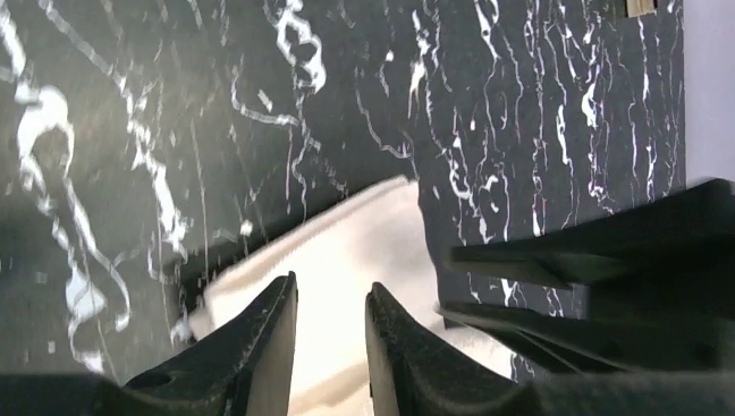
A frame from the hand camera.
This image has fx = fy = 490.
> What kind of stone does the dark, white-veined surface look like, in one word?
Marble
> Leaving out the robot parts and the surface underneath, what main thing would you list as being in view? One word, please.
Cloth
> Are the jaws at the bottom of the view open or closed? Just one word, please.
Open
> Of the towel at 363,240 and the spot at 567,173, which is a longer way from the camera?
spot at 567,173
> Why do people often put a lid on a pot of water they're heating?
To make it boil faster
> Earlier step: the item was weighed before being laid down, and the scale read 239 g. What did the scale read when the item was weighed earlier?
239 g
